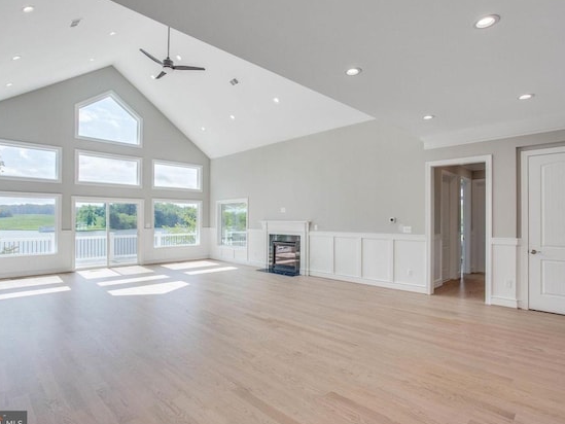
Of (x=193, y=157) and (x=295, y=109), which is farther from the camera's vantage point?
(x=193, y=157)

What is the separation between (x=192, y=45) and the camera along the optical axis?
6.42 meters

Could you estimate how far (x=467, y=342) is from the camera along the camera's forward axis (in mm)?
3344

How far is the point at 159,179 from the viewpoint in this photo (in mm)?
9407

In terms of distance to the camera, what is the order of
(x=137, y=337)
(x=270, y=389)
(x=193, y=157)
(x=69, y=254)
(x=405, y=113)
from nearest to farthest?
(x=270, y=389), (x=137, y=337), (x=405, y=113), (x=69, y=254), (x=193, y=157)

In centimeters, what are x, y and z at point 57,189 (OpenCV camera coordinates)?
(-542, -53, 759)

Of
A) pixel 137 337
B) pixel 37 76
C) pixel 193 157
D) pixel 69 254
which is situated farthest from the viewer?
pixel 193 157

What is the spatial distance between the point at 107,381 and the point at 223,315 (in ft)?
6.02

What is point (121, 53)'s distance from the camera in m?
7.64

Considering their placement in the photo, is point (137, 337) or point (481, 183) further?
point (481, 183)

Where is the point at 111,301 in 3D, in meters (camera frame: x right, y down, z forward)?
(-2.74, 1.43, 5.04)

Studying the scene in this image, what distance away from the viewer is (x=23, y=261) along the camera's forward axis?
711 centimetres

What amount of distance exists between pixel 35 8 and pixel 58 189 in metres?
4.73

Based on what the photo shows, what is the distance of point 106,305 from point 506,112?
20.9ft

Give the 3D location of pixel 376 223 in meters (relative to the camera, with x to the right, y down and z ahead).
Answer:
(1.86, 0.24, 6.20)

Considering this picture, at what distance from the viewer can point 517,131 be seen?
4614mm

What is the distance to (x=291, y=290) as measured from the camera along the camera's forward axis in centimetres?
577

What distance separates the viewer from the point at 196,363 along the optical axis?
2.84m

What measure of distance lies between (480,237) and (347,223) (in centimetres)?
390

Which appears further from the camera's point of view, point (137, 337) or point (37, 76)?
point (37, 76)

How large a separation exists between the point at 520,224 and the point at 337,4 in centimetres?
444

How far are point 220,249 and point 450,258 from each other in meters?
6.45

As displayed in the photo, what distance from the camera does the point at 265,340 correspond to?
341cm
